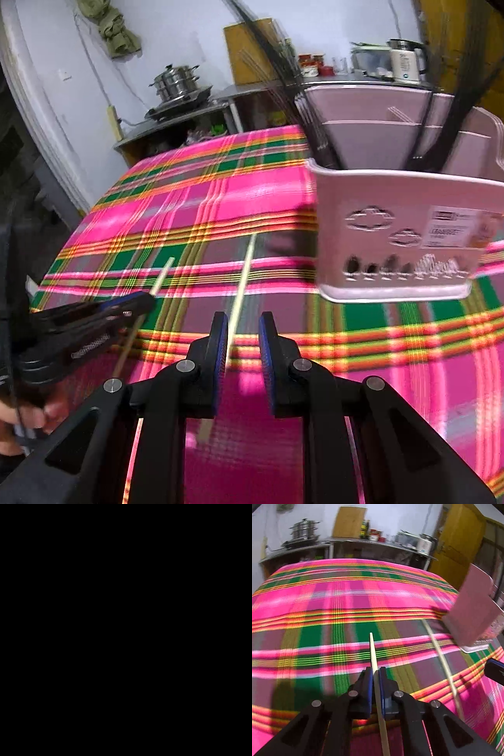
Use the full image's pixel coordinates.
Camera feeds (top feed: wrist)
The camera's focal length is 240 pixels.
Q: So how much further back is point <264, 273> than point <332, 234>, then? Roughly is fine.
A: 0.07 m
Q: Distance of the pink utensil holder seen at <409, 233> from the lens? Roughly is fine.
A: 0.12 m
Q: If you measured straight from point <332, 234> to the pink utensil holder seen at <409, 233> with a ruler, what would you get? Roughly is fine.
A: 0.05 m
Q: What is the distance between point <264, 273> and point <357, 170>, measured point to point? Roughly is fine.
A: 0.13 m
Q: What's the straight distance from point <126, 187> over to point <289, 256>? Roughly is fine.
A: 0.44 m
